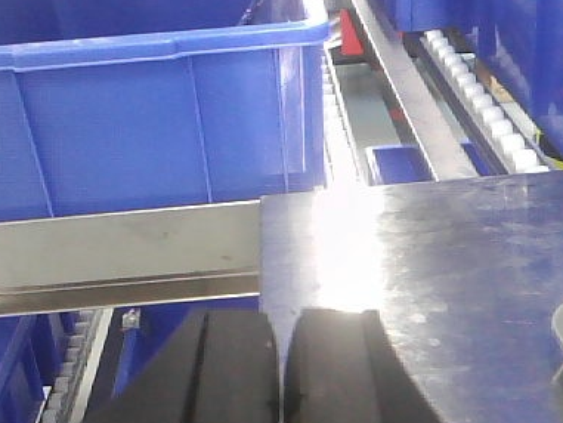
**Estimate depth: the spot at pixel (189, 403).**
3.6 in

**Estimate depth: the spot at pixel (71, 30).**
37.4 in

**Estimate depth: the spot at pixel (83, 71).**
21.7 in

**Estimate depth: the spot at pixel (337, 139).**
29.6 in

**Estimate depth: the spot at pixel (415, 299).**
17.3 in

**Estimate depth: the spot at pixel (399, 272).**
18.6 in

